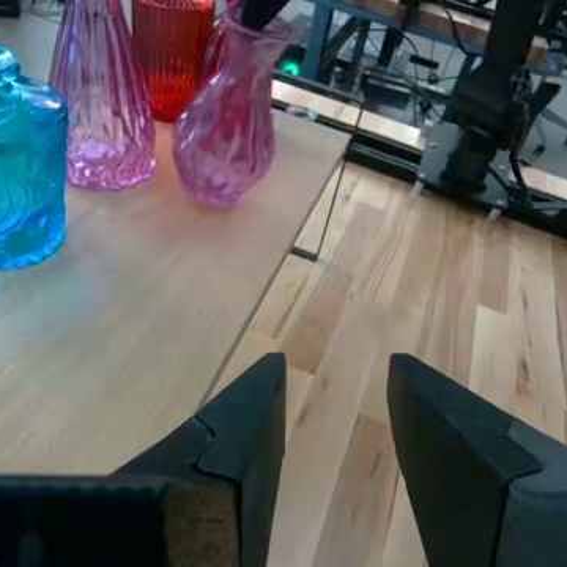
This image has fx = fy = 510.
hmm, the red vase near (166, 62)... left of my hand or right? With respect to the fingers, the red vase near (166, 62) is located on the left.
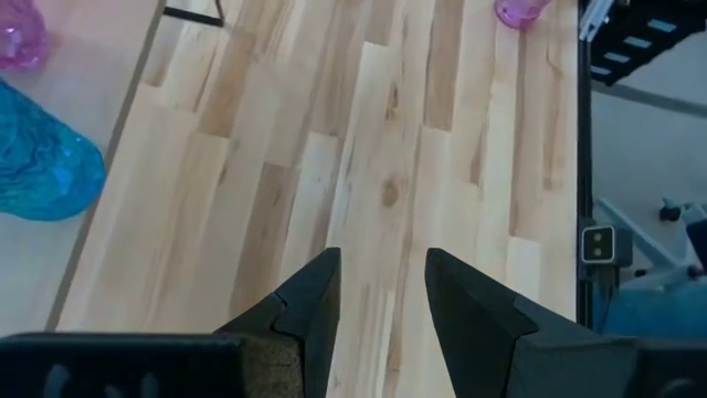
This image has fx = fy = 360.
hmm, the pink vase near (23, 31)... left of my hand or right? With respect to the fingers, the pink vase near (23, 31) is located on the left.
